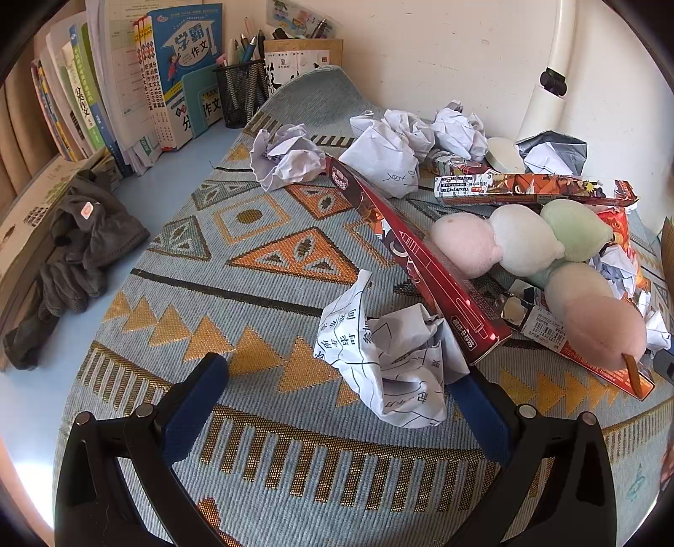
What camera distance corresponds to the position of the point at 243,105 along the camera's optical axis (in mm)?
258

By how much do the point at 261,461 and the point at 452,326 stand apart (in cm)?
9.1

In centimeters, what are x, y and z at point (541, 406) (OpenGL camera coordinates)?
(10.2, -6.2, -8.7)

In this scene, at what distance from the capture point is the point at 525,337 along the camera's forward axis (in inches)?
4.34

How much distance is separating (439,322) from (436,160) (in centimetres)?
15.4

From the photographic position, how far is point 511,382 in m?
0.10

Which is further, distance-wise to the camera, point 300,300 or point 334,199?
point 334,199

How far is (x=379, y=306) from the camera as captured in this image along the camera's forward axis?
0.404ft

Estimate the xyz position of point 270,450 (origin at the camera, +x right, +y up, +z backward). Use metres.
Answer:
(-0.025, -0.066, -0.084)

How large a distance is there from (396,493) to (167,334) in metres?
0.13

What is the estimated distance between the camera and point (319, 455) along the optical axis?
0.272 feet

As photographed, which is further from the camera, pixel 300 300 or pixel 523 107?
pixel 523 107

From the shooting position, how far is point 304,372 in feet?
0.34

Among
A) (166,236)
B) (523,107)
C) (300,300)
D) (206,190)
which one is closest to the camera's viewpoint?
(300,300)

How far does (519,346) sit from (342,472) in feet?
0.34

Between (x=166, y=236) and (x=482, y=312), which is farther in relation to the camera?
(x=166, y=236)

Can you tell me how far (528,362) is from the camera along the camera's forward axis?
10.1 centimetres

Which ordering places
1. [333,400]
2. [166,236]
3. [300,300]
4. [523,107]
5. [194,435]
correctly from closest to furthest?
[194,435] → [333,400] → [300,300] → [166,236] → [523,107]

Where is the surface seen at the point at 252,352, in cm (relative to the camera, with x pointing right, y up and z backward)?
(-3.7, -3.2, -10.9)

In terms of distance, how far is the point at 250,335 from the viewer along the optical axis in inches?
4.47

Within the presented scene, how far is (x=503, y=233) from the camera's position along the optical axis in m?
0.10

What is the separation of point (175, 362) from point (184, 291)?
41mm

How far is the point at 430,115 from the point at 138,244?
0.35 meters
